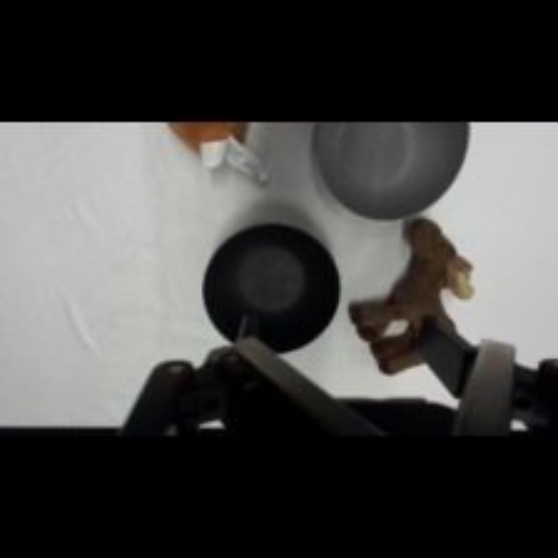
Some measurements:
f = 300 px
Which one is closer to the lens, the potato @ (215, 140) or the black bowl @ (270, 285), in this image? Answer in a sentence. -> The potato is closer to the camera.
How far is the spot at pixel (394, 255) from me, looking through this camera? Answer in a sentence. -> The camera is 44.5 centimetres from the spot at pixel (394, 255).
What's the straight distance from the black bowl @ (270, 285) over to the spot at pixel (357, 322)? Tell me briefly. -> Just about 14.2 centimetres.
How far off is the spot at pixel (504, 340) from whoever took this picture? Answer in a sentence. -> It's 49.1 centimetres away.
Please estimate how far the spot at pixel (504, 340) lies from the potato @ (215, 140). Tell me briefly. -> approx 52.7 centimetres
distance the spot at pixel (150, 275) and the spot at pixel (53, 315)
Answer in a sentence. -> It comes to 15.9 centimetres.
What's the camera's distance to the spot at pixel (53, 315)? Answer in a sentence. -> It's about 44.5 centimetres away.
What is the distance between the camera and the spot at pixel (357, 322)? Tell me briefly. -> About 45.0 centimetres from the camera.
